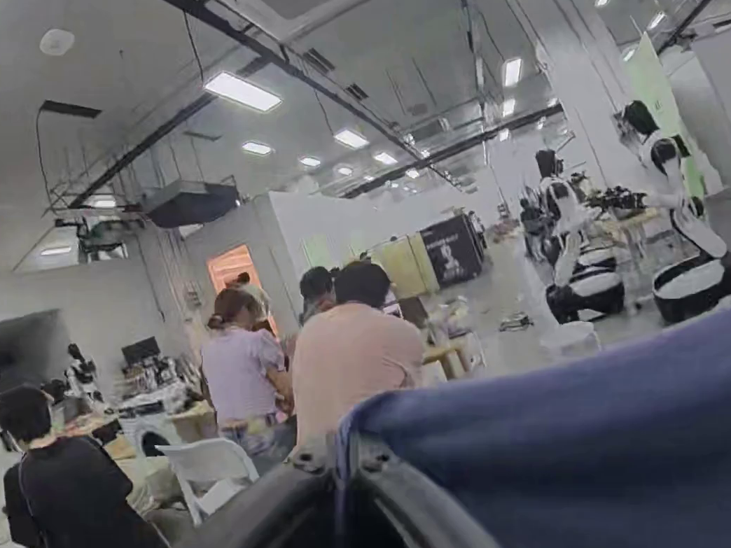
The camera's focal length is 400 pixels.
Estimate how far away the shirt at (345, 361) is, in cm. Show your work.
True size ≈ 42.1 cm
Edge pixels: (294, 390), (411, 324)
Size in pixels = √((411 - 294)² + (390 - 324)²) = 134 px
Depth = focal length · true size / size in pixels = 400 · 42.1 / 134 = 125.7 cm
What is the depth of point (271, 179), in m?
6.911
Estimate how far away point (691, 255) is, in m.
2.236
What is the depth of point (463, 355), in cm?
158.3
